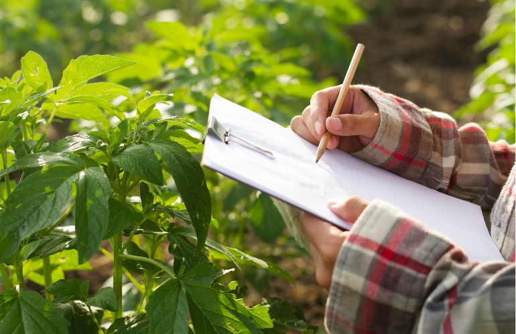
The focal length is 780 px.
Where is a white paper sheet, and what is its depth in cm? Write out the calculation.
Pixel: (335, 180)
Opposite edges: (209, 134), (501, 258)
Size in the image = √((501 − 209)² + (258 − 134)²) = 317 px
Real size ≈ 33.3 cm
Distance = focal length × real size ÷ size in the image = 780 × 33.3 ÷ 317 = 81.9 cm
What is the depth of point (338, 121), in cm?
84.3
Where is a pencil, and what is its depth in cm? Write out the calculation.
Pixel: (340, 98)
Opposite edges: (315, 162), (361, 44)
Size in the image = √((361 − 315)² + (162 − 44)²) = 127 px
Real size ≈ 13.8 cm
Distance = focal length × real size ÷ size in the image = 780 × 13.8 ÷ 127 = 84.8 cm
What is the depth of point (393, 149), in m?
0.890
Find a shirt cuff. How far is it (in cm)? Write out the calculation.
Pixel: (399, 136)
Opposite edges: (378, 89), (413, 180)
Size in the image = √((413 − 378)² + (180 − 89)²) = 97 px
Real size ≈ 11.3 cm
Distance = focal length × real size ÷ size in the image = 780 × 11.3 ÷ 97 = 90.9 cm
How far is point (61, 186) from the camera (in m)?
0.716
